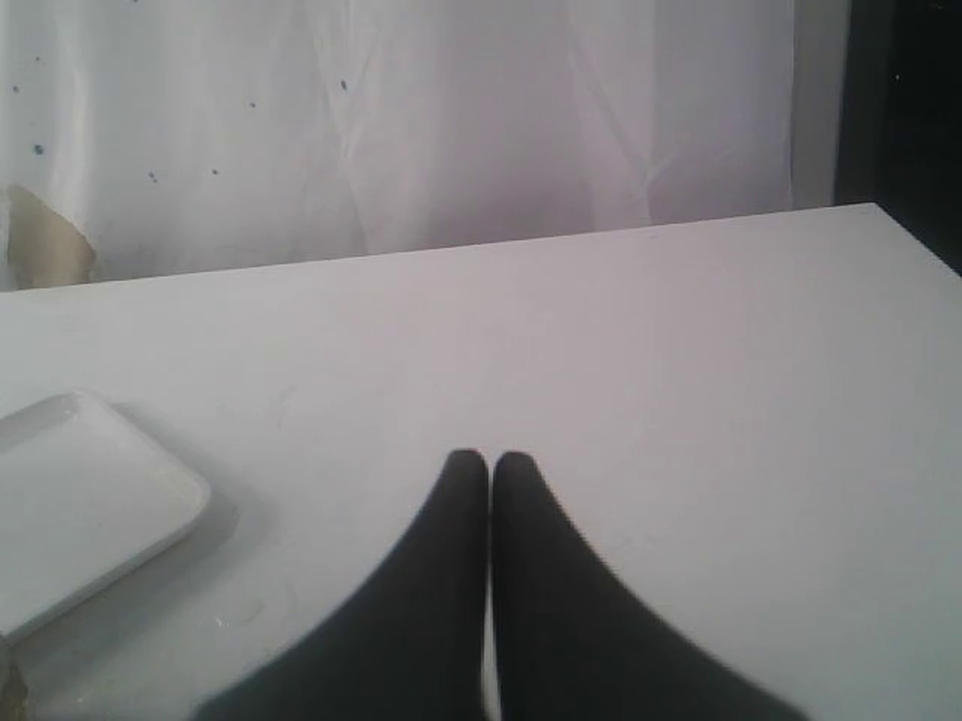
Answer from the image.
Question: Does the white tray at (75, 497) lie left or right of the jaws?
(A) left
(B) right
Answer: A

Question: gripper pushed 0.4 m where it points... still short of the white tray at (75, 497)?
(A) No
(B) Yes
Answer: A

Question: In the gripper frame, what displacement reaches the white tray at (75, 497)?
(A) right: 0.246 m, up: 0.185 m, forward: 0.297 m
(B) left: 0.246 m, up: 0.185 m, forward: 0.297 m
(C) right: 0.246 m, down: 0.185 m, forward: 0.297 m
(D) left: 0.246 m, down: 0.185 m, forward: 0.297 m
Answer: D

